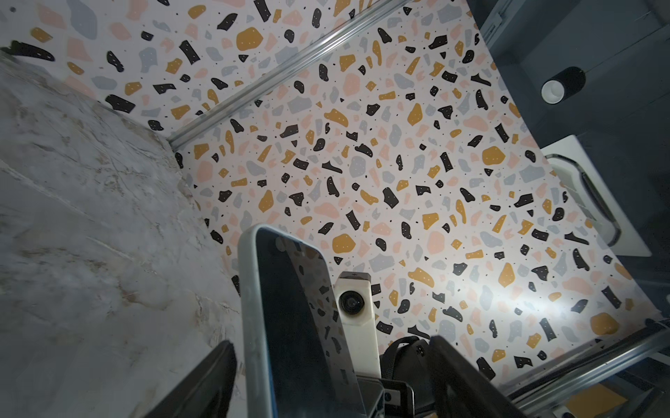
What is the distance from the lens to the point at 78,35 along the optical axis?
39.6 centimetres

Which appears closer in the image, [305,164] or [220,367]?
[220,367]

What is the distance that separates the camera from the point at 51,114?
0.369m

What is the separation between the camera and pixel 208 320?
464 millimetres

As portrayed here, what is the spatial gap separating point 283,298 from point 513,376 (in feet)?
2.667

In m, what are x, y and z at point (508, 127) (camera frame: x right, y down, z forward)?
(0.526, -0.259, 0.695)

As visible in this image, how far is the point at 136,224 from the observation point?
1.355 ft

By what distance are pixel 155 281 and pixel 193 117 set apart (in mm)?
478

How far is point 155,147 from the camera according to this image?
22.75 inches

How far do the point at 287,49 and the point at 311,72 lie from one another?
88mm

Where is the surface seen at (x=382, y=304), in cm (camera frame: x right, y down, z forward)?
(14.7, 22.3, 66.7)

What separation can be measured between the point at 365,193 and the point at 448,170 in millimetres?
254

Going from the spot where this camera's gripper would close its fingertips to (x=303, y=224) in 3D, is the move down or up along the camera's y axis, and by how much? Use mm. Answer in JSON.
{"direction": "up", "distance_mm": 40}

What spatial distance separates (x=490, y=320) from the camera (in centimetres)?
64.6

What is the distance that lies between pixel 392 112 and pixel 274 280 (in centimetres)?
71.2

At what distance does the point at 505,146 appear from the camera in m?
0.693

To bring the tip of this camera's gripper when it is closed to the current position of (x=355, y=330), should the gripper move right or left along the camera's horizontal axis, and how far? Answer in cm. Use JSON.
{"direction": "right", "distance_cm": 2.2}

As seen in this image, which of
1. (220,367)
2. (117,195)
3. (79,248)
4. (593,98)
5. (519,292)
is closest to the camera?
(220,367)

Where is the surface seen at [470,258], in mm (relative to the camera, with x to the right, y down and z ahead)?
(399, 102, 669)

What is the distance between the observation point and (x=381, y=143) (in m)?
0.699

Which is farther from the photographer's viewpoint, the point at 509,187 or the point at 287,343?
the point at 509,187

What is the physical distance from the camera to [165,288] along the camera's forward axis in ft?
1.330

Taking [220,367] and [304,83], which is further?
[304,83]

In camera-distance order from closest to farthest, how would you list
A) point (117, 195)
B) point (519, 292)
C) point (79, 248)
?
point (79, 248), point (117, 195), point (519, 292)

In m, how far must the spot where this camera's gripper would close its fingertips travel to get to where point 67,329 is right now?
0.340

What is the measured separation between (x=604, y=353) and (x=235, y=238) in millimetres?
996

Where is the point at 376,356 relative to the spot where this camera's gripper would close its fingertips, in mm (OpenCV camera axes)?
(40, 58, 106)
